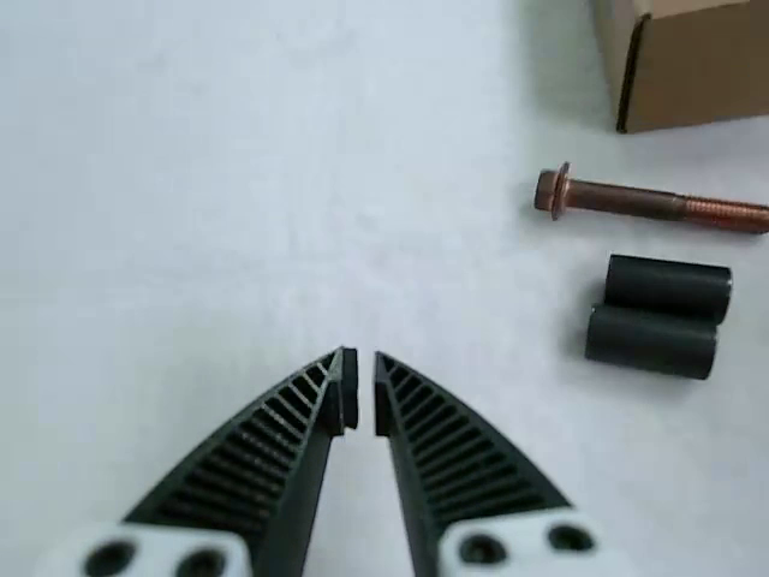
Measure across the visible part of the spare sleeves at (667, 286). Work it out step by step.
Actual span ≈ 1.5 cm
Edge pixels: (664, 311), (672, 261)
Span in the image = √((672 − 664)² + (311 − 261)²) = 51 px
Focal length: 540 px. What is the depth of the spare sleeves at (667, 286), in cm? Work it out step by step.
Distance = focal length × actual span / span in the image = 540 × 1.5 / 51 = 15.9 cm
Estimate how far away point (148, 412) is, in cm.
20.8
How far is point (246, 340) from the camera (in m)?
0.210
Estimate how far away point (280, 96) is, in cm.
26.2
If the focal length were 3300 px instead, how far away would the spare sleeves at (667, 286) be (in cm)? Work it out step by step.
Distance = focal length × actual span / span in the image = 3300 × 1.5 / 51 = 97.1 cm
